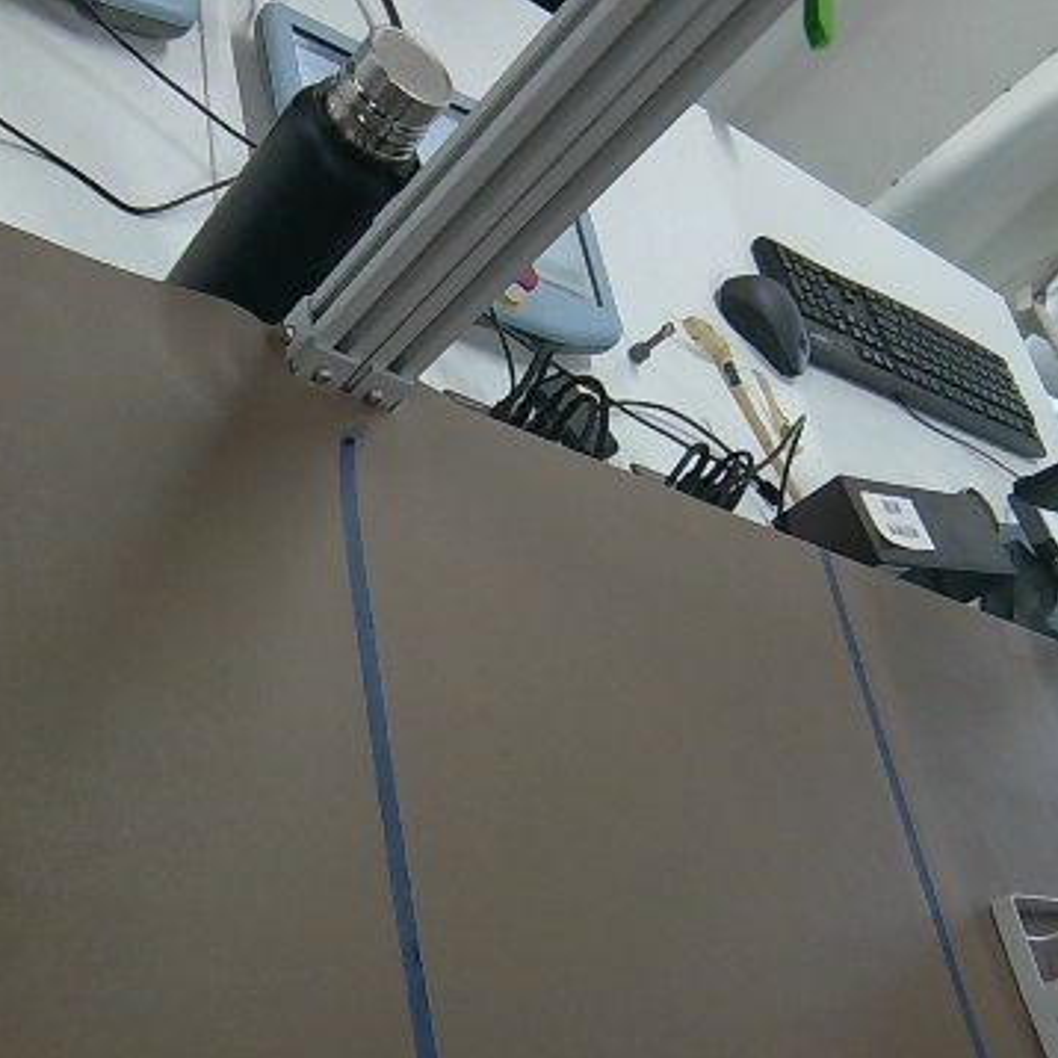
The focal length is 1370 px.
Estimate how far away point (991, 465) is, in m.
1.455
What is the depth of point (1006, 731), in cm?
95.6
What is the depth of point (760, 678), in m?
0.803
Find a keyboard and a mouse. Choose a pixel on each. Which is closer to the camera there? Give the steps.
Keyboard: pixel (873, 341), depth: about 137.3 cm
Mouse: pixel (755, 299), depth: about 122.8 cm
Compare the depths: 122.8 < 137.3
Closer: mouse
